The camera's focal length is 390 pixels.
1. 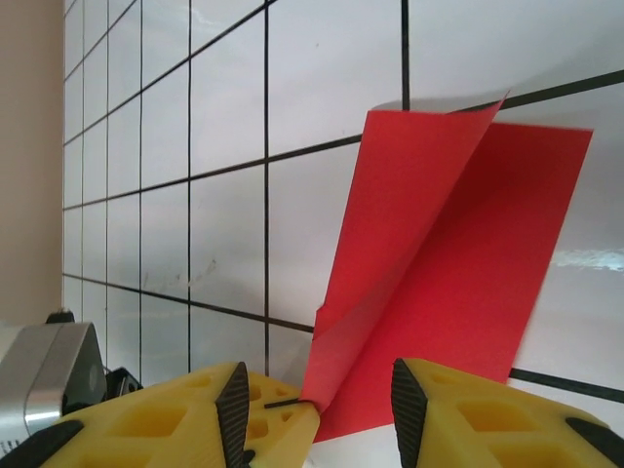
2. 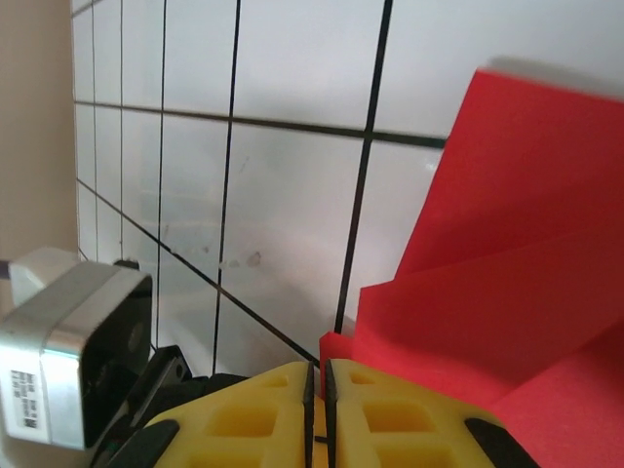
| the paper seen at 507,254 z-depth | 10.8 centimeters. |
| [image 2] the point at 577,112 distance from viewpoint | 9.2 centimeters. |
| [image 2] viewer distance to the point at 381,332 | 14.4 centimeters. |
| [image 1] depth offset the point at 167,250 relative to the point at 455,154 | 18.4 centimeters. |
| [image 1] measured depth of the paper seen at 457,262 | 15.4 centimeters. |
